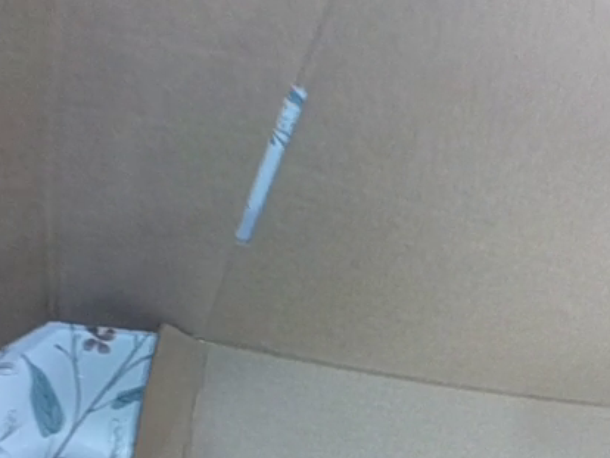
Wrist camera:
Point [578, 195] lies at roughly 151 mm from the camera.
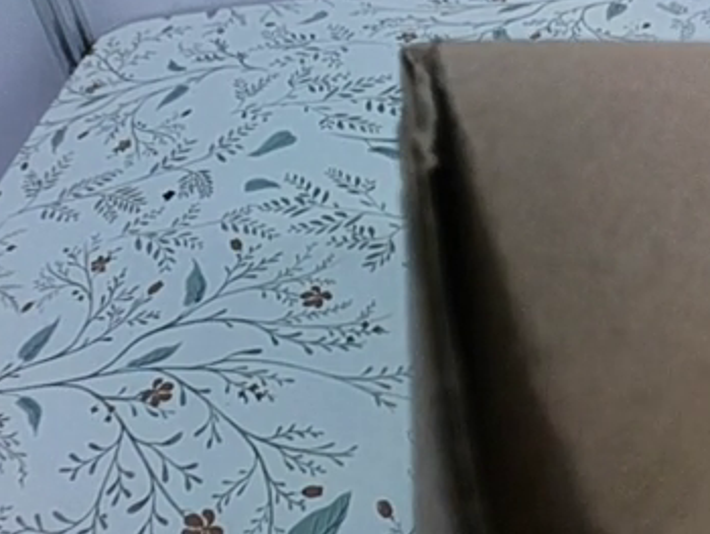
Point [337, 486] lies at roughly 273 mm from the camera.
